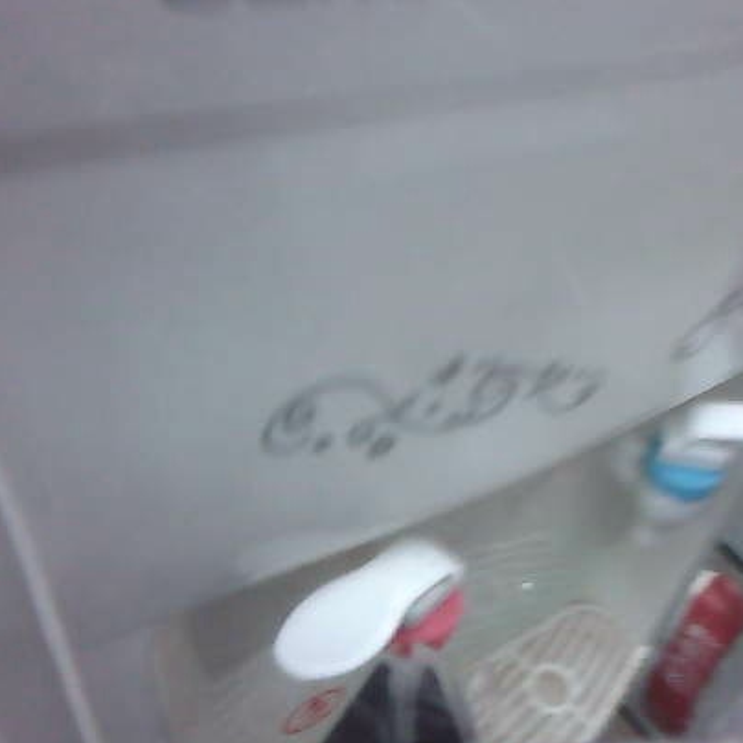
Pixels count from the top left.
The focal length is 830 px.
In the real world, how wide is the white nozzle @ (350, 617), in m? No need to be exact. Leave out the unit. 0.02
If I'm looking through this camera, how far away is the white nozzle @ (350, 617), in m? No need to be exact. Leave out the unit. 0.18
